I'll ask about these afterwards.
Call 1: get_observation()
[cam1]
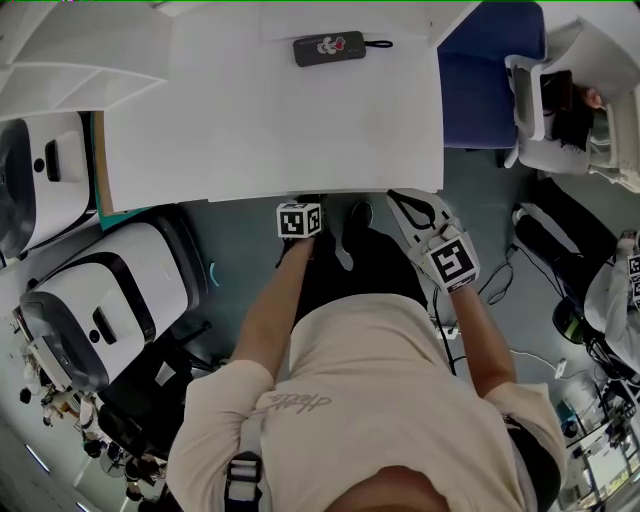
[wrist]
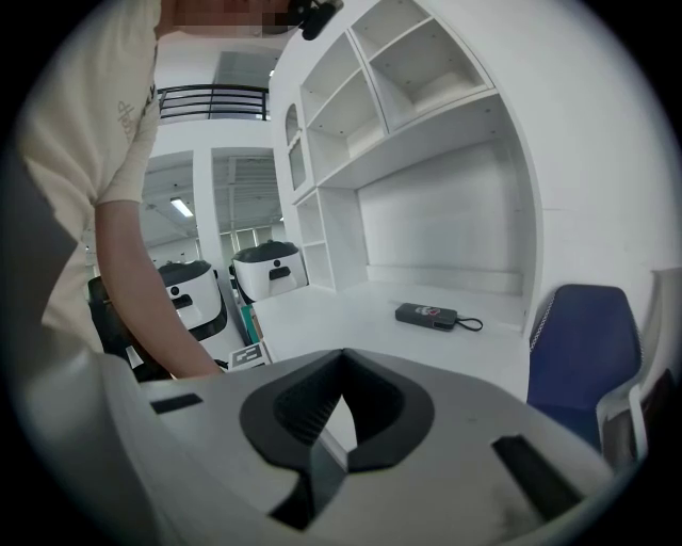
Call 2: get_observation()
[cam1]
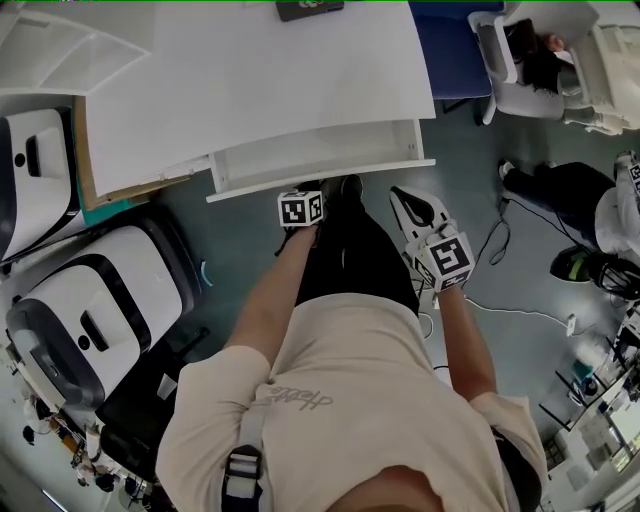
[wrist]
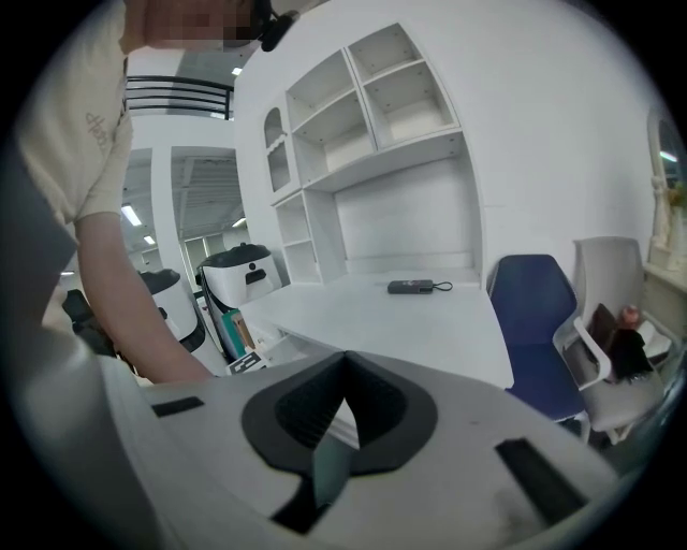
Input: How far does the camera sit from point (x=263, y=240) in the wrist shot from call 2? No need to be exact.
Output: Looks like 160 cm.
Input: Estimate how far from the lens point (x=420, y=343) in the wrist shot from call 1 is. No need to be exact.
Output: Its depth is about 32 cm.
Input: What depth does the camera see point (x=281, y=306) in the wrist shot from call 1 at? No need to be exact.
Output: 72 cm.
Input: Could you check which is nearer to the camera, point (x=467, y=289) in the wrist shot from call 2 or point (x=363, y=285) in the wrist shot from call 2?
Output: Point (x=467, y=289) in the wrist shot from call 2 sits closer.
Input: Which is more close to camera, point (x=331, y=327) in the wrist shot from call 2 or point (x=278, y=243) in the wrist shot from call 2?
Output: It looks like point (x=331, y=327) in the wrist shot from call 2 is nearer.
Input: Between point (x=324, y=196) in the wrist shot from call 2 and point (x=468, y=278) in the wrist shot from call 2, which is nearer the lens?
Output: Point (x=468, y=278) in the wrist shot from call 2.
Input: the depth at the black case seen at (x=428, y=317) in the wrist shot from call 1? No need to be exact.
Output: The black case seen at (x=428, y=317) in the wrist shot from call 1 sits about 37 cm away.
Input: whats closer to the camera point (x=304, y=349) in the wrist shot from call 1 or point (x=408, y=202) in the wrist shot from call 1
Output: Point (x=304, y=349) in the wrist shot from call 1.
